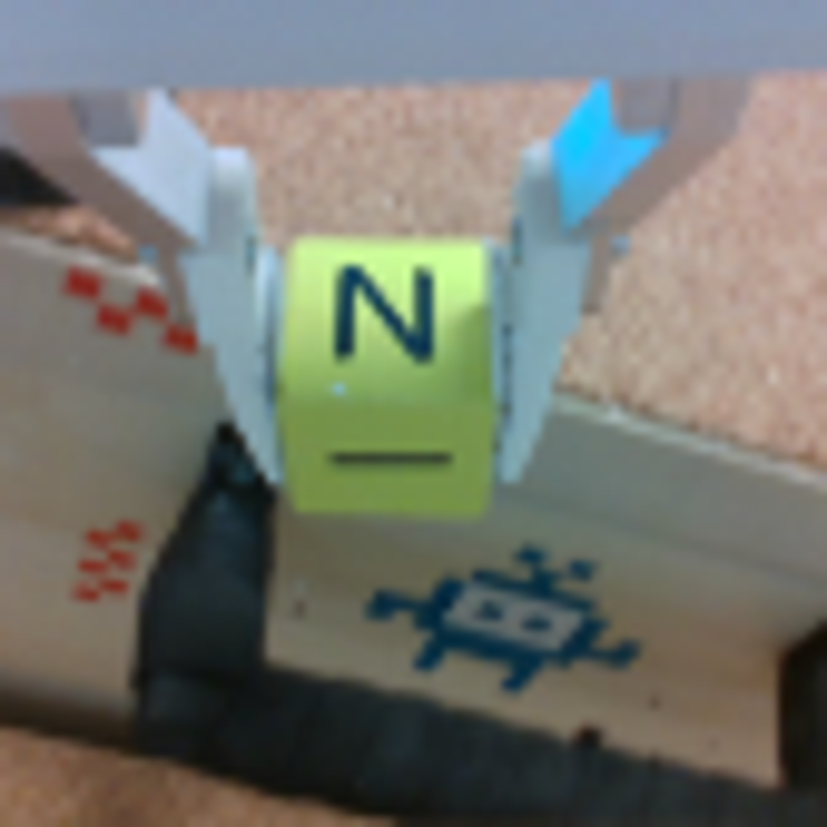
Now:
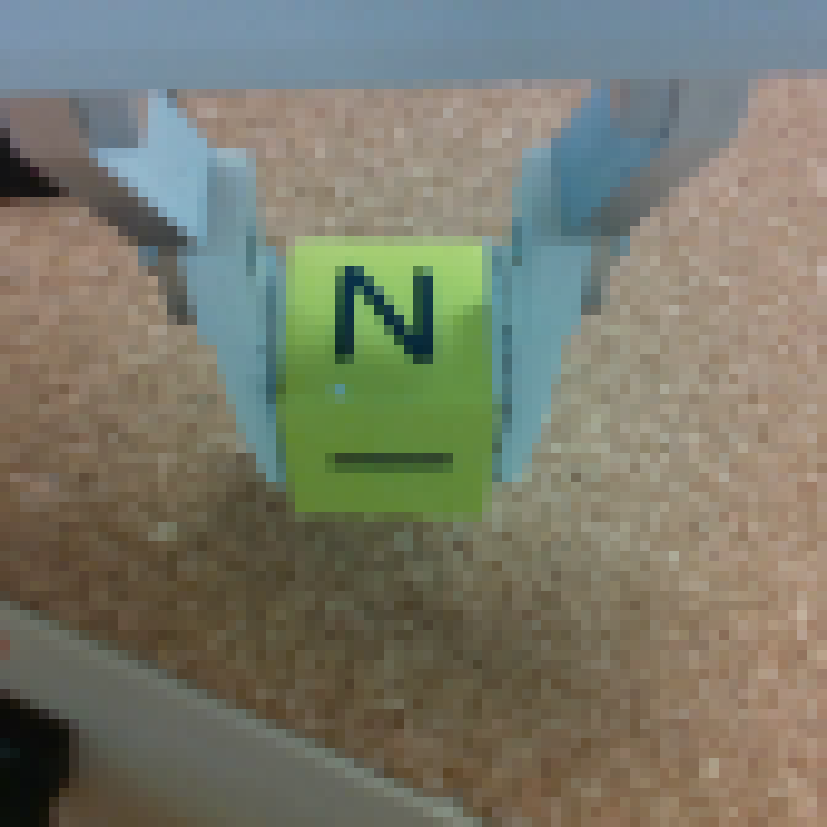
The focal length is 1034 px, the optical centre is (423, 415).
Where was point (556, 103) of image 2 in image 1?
out of view
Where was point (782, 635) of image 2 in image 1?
[780, 295]
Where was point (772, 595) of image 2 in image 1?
[765, 273]
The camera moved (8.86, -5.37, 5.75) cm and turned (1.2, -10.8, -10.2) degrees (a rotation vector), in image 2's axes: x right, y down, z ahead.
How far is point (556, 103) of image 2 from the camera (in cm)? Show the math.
Match in image 1: out of view, so can't triangulate
Estimated depth ≈ 33.0 cm
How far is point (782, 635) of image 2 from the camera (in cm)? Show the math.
Match in image 1: (780, 295)
Lens distortion: small
With the camera's turn undone = (780, 295) rotated by (-1.2, 10.8, 10.2) degrees = (1030, 396)
Shift in x = 1030 - 782 = 248 px
Pixels from centre = 1030 - 423 = 607 px
Depth = (focal length × move right - pixels from centre × move ahead) / shift = (1034 × 8.86 - 607 × 5.75) / 248 = (9161.24 - 3490.25) / 248 = 5670.99 / 248 = 22.9 cm
